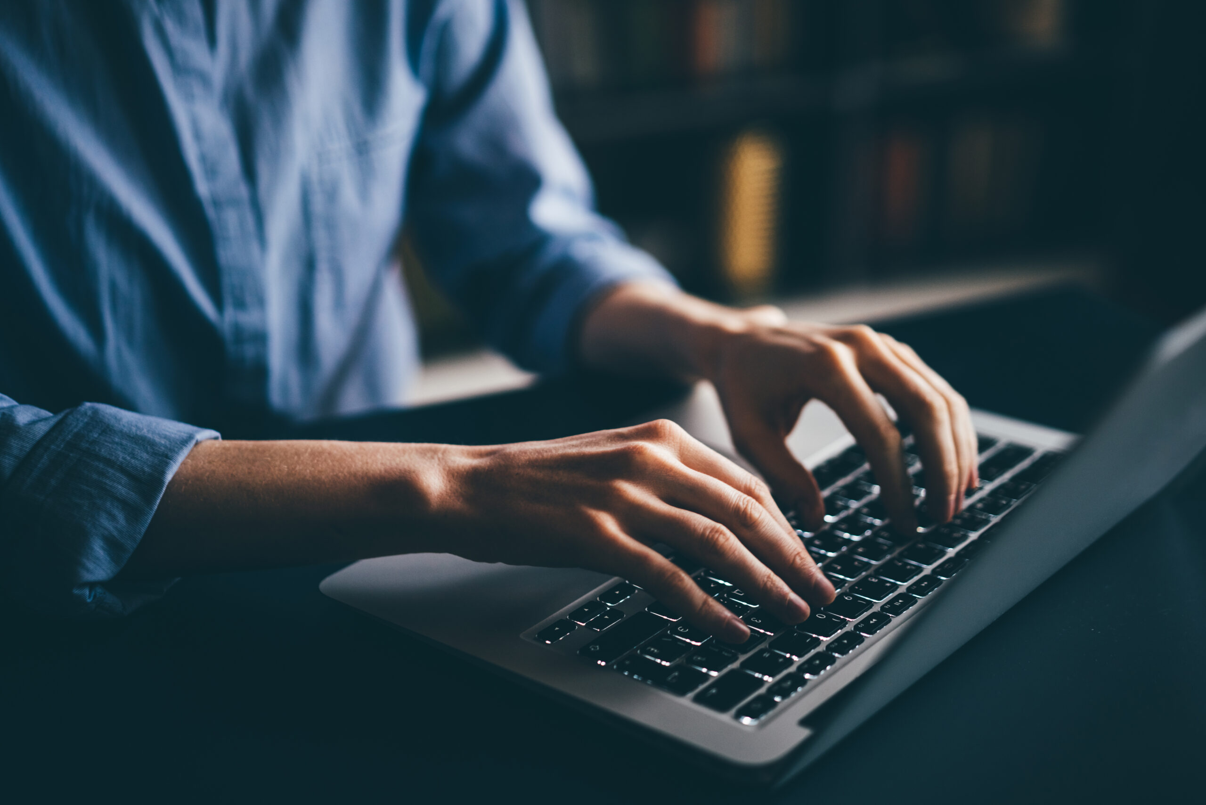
Q: Compute the depth of the keyboard key located at (623, 637) in camera coordinates.
A: 0.243 metres
B: 0.503 metres
C: 1.041 metres
A: B
Q: What distance separates the laptop keyboard located at (824, 635) from the camera?
A: 1.071 metres
B: 0.495 metres
C: 2.320 metres
D: 5.026 metres
A: B
Q: Could you estimate how far the spot at (110, 640) is from the camera?
A: 0.340 metres
B: 0.535 metres
C: 0.216 metres
A: B
Q: In the actual world, the laptop keyboard located at (824, 635) is how far from the keyboard key located at (623, 637)?
A: 0.083 metres
B: 0.045 metres
A: A
Q: camera to the spot at (72, 430) distance pls
A: 0.987 metres
B: 0.303 metres
C: 0.546 metres
D: 0.168 metres
A: C
Q: The spot at (193, 103) and the spot at (250, 628): which of them is farther from the lens?
A: the spot at (250, 628)
B: the spot at (193, 103)
A: B
